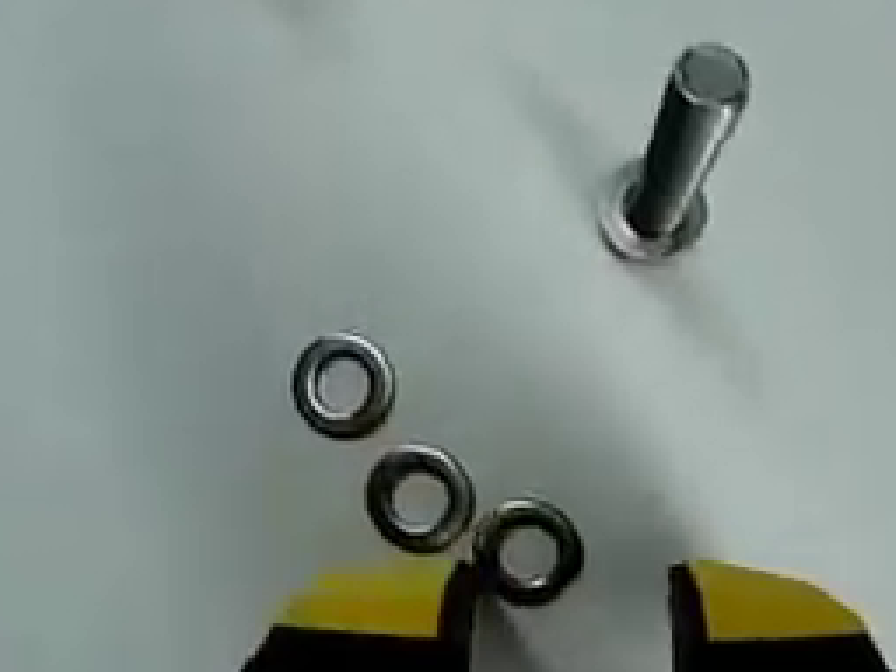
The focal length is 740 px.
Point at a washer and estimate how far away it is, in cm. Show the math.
Pixel: (341, 348)
Opposite edges: (343, 334), (343, 439)
Size in pixels = 439 - 334 = 105 px
Physical size ~ 2.0 cm
Distance = focal length * physical size / size in pixels = 740 * 2.0 / 105 = 14.1 cm
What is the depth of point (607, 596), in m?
0.12
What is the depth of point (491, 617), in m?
0.12
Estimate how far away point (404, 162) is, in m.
0.14
